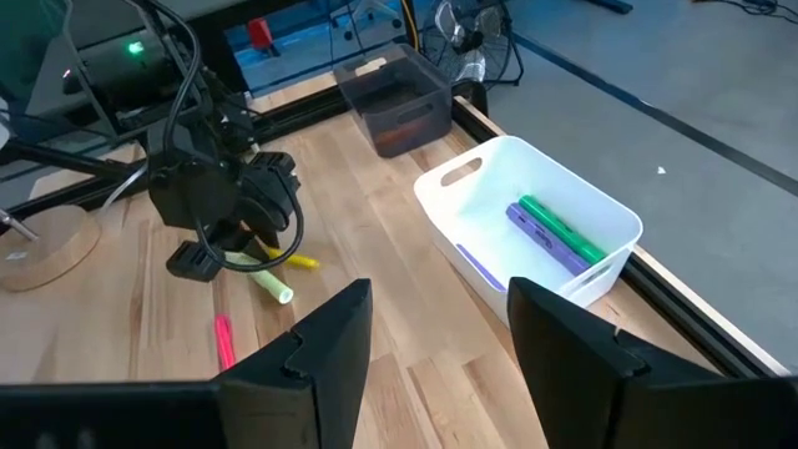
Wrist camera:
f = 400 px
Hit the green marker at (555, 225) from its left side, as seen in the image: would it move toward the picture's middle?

no

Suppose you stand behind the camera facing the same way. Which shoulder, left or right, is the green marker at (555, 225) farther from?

left

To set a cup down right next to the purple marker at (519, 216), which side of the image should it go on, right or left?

right

